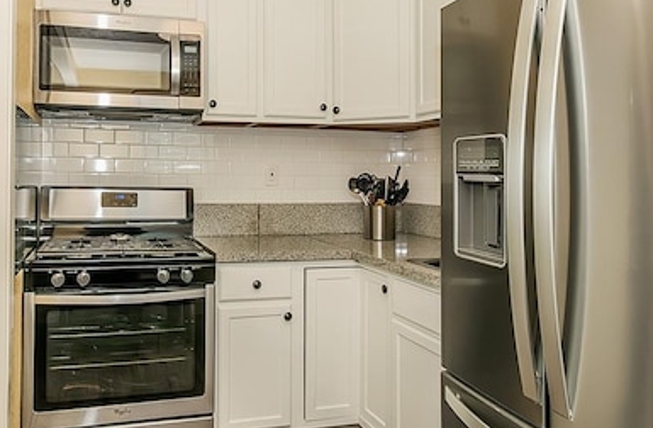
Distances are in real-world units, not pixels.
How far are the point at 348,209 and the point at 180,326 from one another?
1.27 m

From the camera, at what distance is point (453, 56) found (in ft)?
5.37

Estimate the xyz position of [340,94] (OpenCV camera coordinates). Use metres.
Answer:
(0.06, -0.57, 2.97)

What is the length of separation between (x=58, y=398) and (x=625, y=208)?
2.03 m

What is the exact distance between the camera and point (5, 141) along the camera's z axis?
1850 millimetres

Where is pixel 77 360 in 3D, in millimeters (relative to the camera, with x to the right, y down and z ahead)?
(-944, 555, 2292)

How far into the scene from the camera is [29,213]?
2551mm

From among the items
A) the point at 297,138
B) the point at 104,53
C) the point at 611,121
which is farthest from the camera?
the point at 297,138

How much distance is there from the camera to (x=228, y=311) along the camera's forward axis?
255cm

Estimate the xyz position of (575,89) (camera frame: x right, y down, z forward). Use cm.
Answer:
(46, -23, 119)

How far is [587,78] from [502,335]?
0.59 m

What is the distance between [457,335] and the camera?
1.64 meters

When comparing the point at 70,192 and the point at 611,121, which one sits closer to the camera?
the point at 611,121

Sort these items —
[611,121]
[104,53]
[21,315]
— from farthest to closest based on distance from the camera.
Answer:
[104,53] → [21,315] → [611,121]

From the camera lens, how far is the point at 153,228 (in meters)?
2.95

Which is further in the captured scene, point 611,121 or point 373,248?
point 373,248

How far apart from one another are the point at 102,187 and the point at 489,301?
203 cm

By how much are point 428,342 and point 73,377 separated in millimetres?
1320

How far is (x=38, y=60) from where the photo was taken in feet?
8.05

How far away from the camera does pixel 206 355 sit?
2.45m

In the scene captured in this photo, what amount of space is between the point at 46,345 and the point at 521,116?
185 cm

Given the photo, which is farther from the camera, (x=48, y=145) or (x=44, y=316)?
(x=48, y=145)

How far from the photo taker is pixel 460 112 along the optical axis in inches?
63.5
